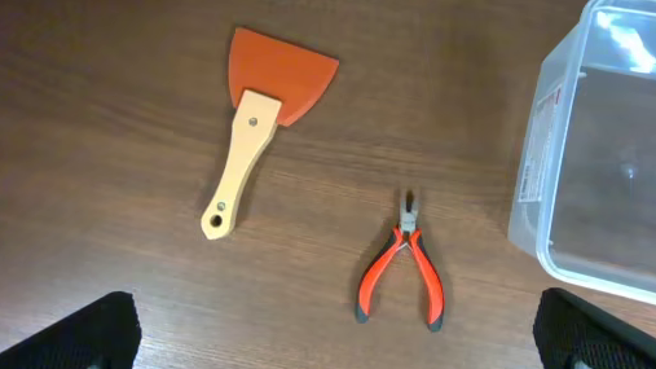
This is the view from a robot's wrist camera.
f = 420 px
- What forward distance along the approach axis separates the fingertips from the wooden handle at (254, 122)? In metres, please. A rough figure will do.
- 0.27 metres
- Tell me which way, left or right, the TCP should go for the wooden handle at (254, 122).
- left
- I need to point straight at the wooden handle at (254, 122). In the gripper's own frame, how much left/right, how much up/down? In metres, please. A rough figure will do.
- left 0.07 metres, down 0.05 metres
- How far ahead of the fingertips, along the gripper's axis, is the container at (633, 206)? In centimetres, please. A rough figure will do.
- 22 centimetres
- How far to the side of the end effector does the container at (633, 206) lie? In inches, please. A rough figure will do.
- right 9 inches
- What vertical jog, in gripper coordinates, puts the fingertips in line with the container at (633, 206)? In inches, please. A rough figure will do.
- down 4 inches
